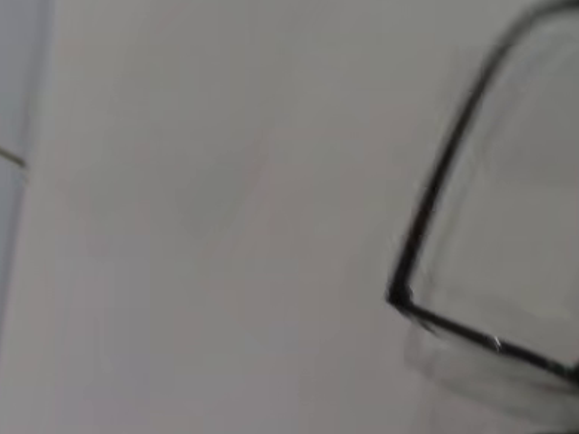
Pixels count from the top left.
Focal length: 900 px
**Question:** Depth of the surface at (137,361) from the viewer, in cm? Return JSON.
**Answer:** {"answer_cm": 41.4}

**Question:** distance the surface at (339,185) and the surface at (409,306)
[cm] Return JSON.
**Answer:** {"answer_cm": 6.8}

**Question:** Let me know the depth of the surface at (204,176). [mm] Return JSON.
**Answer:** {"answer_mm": 431}

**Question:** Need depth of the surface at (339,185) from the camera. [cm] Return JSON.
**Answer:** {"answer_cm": 38.7}

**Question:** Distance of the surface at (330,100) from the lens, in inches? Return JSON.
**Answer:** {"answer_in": 15.9}

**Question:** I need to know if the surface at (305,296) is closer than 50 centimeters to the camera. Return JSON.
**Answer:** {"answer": true}

